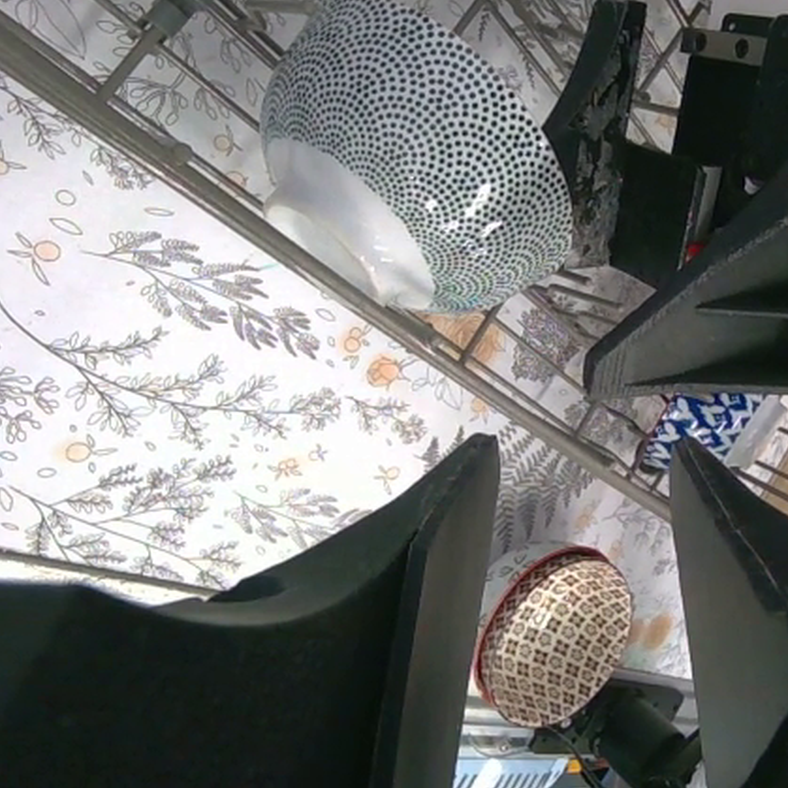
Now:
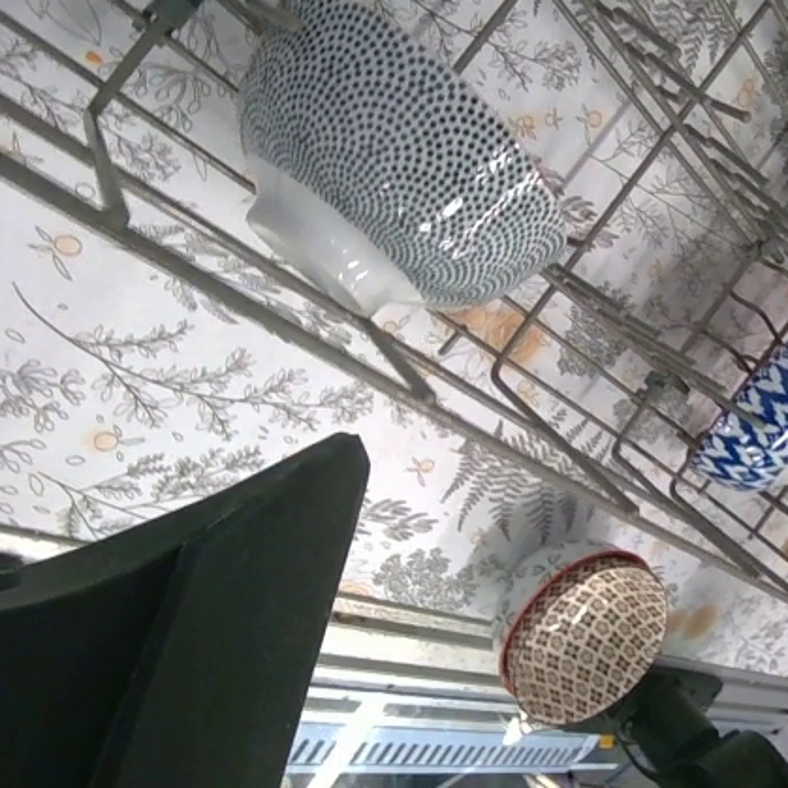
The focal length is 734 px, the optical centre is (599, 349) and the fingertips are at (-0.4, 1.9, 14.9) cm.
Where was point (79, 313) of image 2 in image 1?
[56, 319]
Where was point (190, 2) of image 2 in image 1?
[183, 14]
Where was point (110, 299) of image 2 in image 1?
[87, 305]
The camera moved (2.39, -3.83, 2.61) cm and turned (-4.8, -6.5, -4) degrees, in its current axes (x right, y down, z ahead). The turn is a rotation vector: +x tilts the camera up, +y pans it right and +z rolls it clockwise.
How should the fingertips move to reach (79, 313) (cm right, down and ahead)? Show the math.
Match in image 1: (56, 319)
Lens distortion: small
With the camera's turn undone = (56, 319) rotated by (4.8, 6.5, 4) degrees = (177, 229)
Shift in x = 177 - 79 = 98 px
Pixels from centre = 177 - 599 = -422 px
Depth = (focal length × move right - pixels from centre × move ahead) / shift = (734 × 2.39 - (-422) × 2.61) / 98 = (1754.26 - (-1101.42)) / 98 = 2855.68 / 98 = 29.1 cm
Right of the camera ≈ -20.9 cm
Down from the camera ≈ -1.5 cm
From the fingertips = (right, down, depth) - fingertips = (-20.9, -1.5, 29.1) - (-0.4, 1.9, 14.9) = (-20.5, -3.4, 14.2) cm
Is that point where the fingertips would close? no
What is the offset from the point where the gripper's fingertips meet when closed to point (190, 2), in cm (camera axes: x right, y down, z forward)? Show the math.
Match in image 1: (183, 14)
Lens distortion: small
With the camera's turn undone = (183, 14) rotated by (4.8, 6.5, 4) degrees = (297, -68)
Shift in x = 297 - 190 = 107 px
Pixels from centre = 297 - 599 = -302 px
Depth = (focal length × move right - pixels from centre × move ahead) / shift = (734 × 2.39 - (-302) × 2.61) / 107 = (1754.26 - (-788.22)) / 107 = 2542.48 / 107 = 23.8 cm
Right of the camera ≈ -13.5 cm
Down from the camera ≈ -11.4 cm
From the fingertips = (right, down, depth) - fingertips = (-13.5, -11.4, 23.8) - (-0.4, 1.9, 14.9) = (-13.1, -13.3, 8.9) cm
Is that point where the fingertips would close? no
